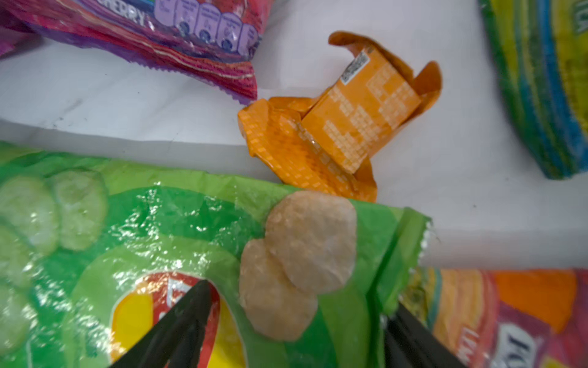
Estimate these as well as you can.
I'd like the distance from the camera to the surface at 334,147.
Approx. 85 millimetres
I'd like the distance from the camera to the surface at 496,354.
Approx. 73 millimetres
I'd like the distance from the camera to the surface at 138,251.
Approx. 87 millimetres
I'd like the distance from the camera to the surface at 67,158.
Approx. 100 millimetres
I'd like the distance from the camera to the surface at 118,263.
Approx. 88 millimetres
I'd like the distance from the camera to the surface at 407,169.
Approx. 102 millimetres
